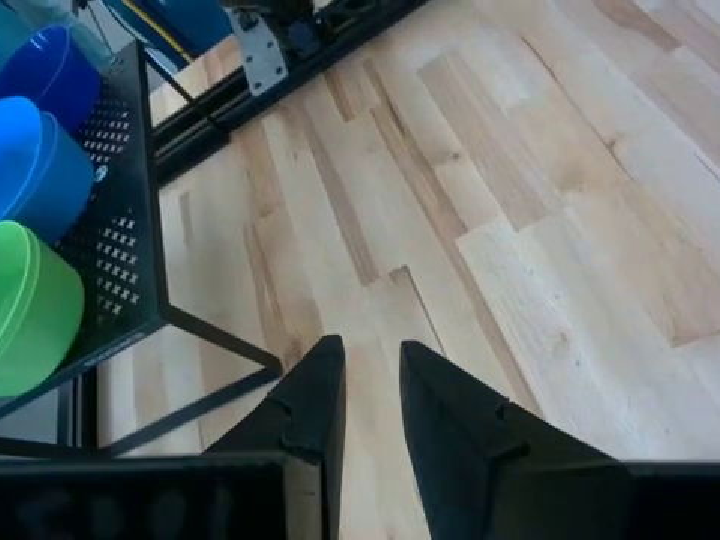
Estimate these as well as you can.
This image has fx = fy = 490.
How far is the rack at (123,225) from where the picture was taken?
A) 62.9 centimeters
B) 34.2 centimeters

B

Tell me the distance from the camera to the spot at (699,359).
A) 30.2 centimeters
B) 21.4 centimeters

A

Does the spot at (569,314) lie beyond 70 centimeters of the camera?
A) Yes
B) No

B

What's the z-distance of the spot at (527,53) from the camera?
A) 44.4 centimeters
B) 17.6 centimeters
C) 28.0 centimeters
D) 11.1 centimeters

A

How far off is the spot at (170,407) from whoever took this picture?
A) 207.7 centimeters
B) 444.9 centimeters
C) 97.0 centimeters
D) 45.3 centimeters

D

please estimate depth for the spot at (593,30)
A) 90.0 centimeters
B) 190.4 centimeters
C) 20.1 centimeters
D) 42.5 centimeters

D

